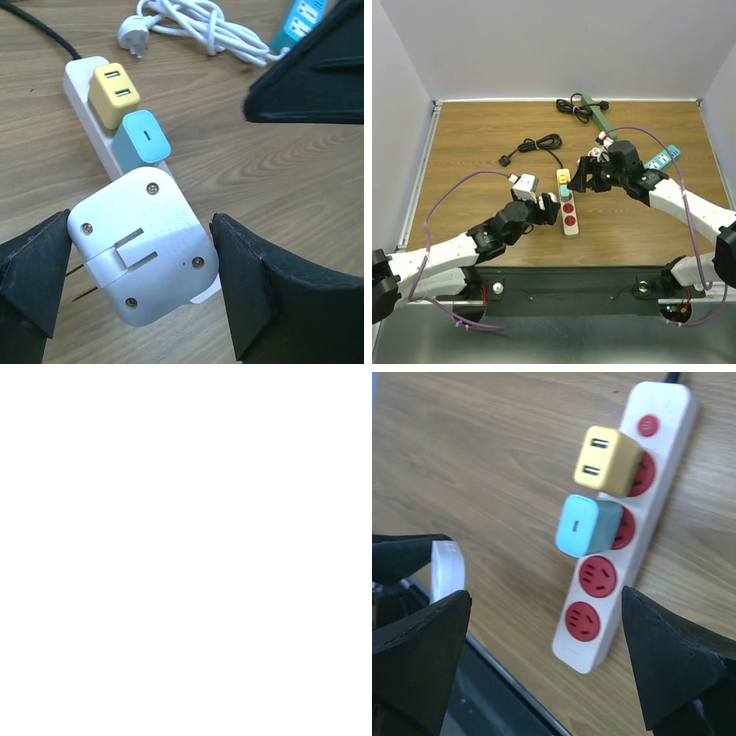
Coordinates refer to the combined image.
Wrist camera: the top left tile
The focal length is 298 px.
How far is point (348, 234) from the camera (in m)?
0.37
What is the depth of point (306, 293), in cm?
6.0
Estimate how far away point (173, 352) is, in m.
0.25
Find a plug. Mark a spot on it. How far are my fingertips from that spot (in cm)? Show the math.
Where the fingertips would meet: at (143, 218), depth: about 14.9 cm
Plug: at (134, 34), depth: about 32.1 cm
Forward = object depth - fingertip depth = 32.1 - 14.9 = 17.2 cm
Right of the fingertips: about -1.8 cm
Down from the fingertips: about -18.2 cm
Distance = sqrt(forward^2 + right^2 + down^2) = sqrt(17.2^2 + (-1.8)^2 + (-18.2)^2) = 25.1 cm
